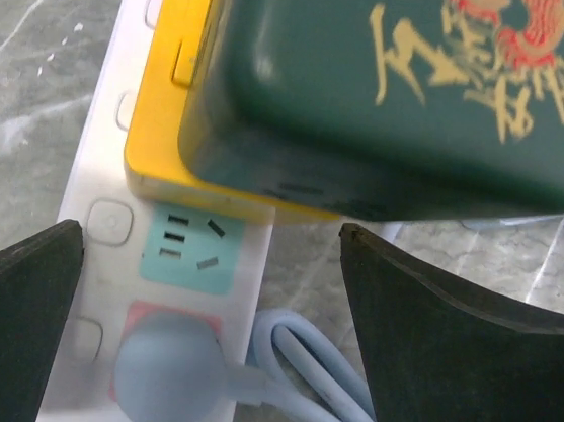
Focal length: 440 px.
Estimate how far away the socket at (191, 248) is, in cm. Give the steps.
Real span ≈ 3.4 cm
Edges: (147, 239), (237, 259)
Apparent span = √((237 − 147)² + (259 − 239)²) = 92 px
Distance = focal length × real span / apparent span = 440 × 3.4 / 92 = 16.3 cm
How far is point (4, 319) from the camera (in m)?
0.099
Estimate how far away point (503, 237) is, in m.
0.231
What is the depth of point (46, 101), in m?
0.205
